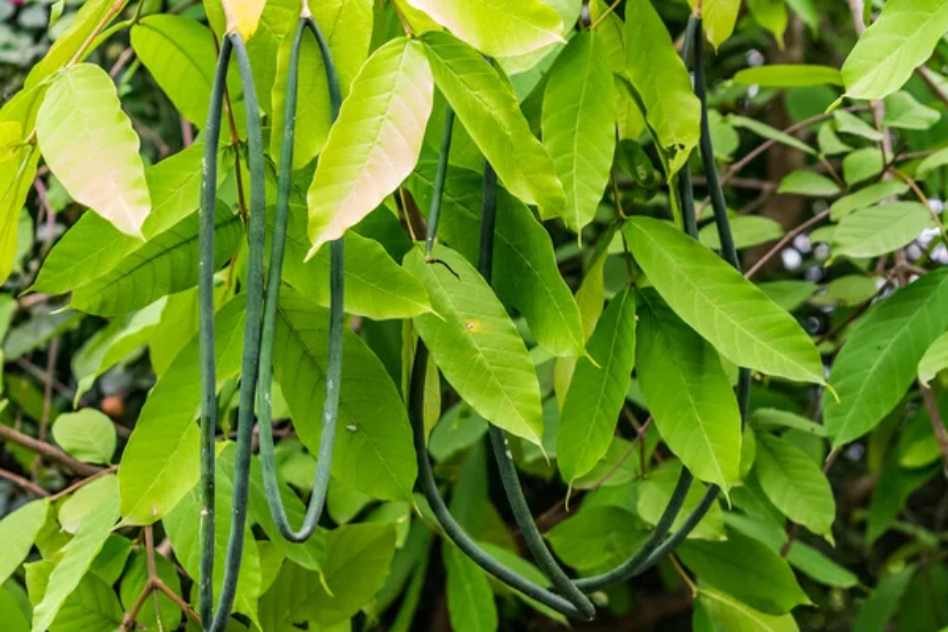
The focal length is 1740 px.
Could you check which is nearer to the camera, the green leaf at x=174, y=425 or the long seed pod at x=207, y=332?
Closer: the long seed pod
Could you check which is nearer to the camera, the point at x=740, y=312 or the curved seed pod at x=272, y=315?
Closer: the curved seed pod at x=272, y=315
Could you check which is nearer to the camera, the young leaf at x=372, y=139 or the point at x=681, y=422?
Closer: the young leaf at x=372, y=139
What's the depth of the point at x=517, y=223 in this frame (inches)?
Approximately 44.4 in.
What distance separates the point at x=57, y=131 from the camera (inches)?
Roughly 37.8 in.
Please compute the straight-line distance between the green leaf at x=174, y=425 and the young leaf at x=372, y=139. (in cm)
I get 27.6 cm.
